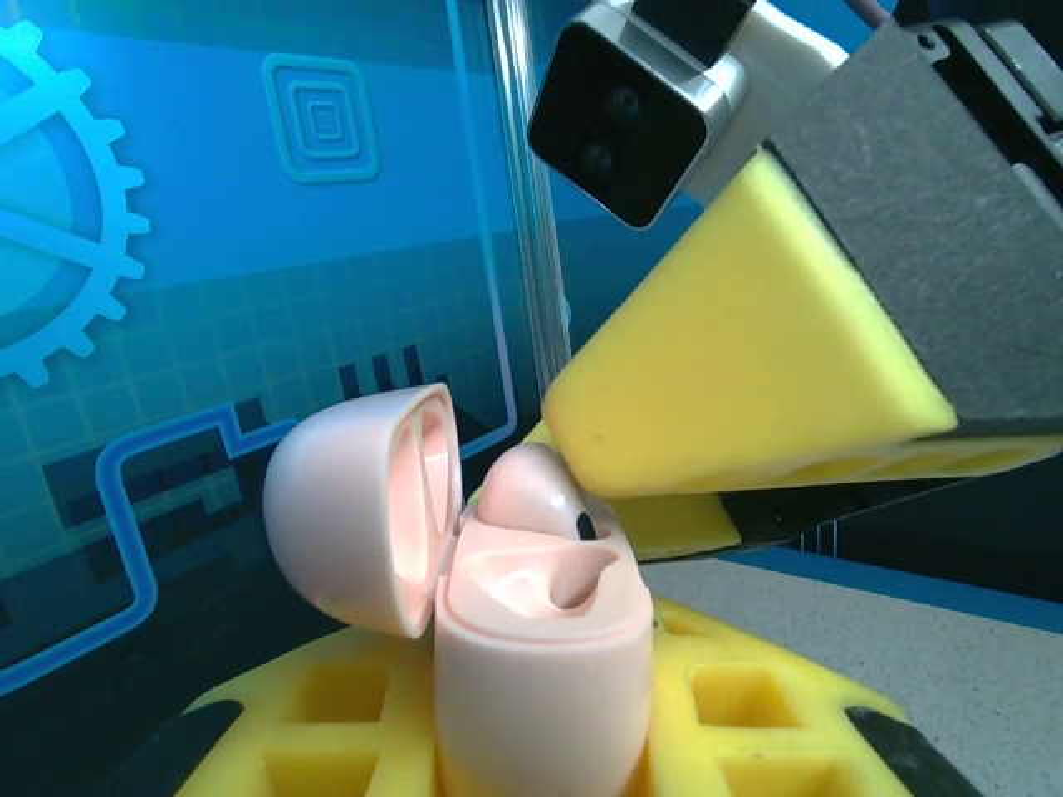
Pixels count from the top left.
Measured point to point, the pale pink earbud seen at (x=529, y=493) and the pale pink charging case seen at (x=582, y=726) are 2.9 cm apart.
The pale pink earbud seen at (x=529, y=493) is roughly 1.2 cm across.
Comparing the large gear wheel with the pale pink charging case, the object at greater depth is the large gear wheel.
